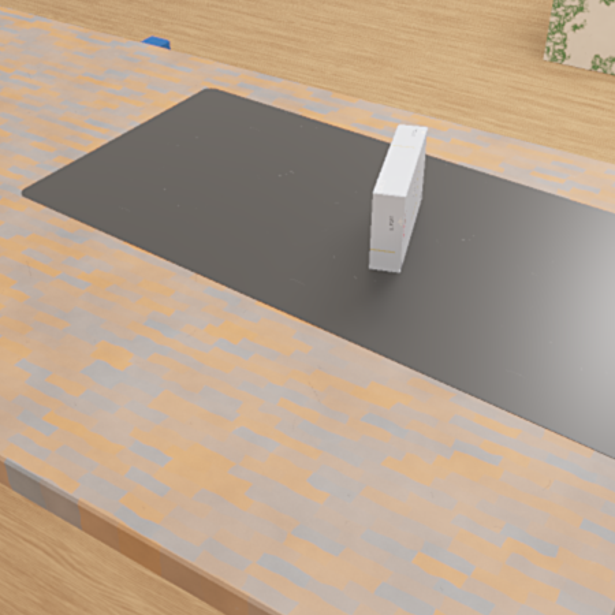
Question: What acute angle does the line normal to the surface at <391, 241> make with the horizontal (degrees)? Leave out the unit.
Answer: 0

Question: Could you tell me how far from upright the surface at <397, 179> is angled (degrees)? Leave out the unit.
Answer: 90

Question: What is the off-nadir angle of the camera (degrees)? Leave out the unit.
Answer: 52

